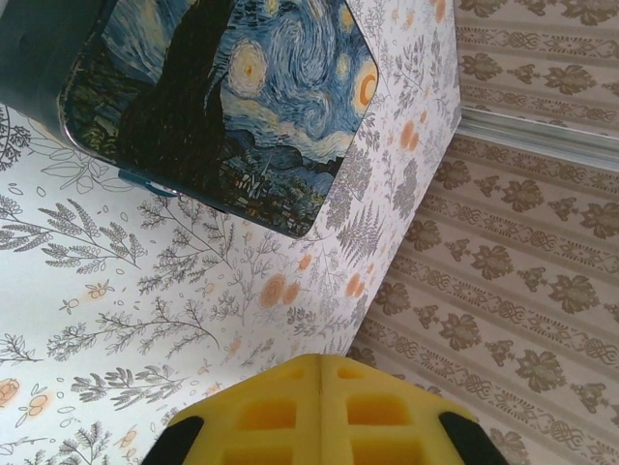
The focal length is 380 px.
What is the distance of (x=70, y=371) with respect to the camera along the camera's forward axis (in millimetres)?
233

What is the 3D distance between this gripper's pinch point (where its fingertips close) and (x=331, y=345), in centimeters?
53.9

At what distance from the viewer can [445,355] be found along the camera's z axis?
2.209 feet

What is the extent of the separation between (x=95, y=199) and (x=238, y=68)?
0.113m

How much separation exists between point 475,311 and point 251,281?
0.484 m

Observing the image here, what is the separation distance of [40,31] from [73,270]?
0.130m

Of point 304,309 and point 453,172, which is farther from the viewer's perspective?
point 453,172

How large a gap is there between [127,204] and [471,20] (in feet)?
1.900

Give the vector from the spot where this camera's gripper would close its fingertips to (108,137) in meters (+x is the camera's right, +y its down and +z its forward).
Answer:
(-0.071, -0.067, 0.032)

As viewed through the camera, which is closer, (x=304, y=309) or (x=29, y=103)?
(x=29, y=103)

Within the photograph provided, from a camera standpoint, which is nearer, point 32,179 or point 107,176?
point 32,179

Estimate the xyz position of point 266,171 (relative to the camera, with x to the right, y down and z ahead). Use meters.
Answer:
(-0.024, -0.032, 0.199)

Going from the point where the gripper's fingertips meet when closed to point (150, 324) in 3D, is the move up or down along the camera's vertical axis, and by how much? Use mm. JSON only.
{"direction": "down", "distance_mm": 32}

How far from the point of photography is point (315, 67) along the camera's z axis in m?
0.200

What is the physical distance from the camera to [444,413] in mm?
64

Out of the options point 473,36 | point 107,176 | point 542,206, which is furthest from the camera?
point 542,206

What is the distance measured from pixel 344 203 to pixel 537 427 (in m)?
0.486

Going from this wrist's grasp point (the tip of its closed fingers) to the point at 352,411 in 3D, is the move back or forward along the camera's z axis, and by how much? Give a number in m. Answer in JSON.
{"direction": "back", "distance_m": 0.022}

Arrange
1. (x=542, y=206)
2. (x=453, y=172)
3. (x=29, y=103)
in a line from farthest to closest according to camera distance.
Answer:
(x=453, y=172)
(x=542, y=206)
(x=29, y=103)

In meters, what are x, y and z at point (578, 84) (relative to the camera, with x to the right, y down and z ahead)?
(0.415, -0.231, 0.582)

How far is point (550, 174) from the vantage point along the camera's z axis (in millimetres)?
701

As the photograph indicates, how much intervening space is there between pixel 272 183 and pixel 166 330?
0.159 metres

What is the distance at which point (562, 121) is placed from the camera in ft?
2.211

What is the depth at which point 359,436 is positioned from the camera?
0.197 feet

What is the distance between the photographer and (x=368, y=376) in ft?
0.252

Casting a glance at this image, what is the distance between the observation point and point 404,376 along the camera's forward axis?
0.687 metres

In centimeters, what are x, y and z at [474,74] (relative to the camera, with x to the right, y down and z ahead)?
(29.0, -28.5, 67.0)
